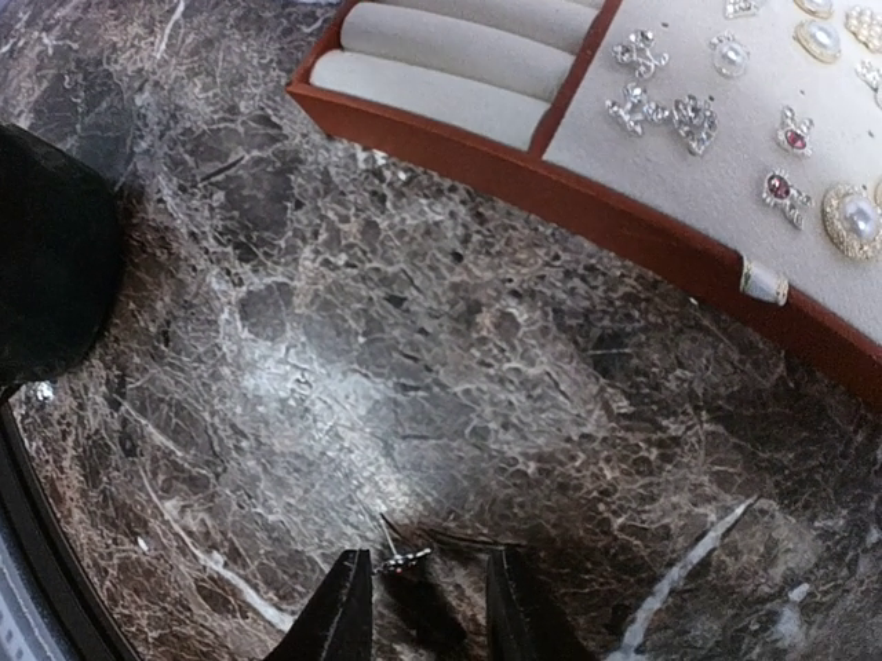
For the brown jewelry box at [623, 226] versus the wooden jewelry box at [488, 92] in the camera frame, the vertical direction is down.
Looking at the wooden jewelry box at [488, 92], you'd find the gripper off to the left in this shot.
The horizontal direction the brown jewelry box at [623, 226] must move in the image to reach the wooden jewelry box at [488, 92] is left.
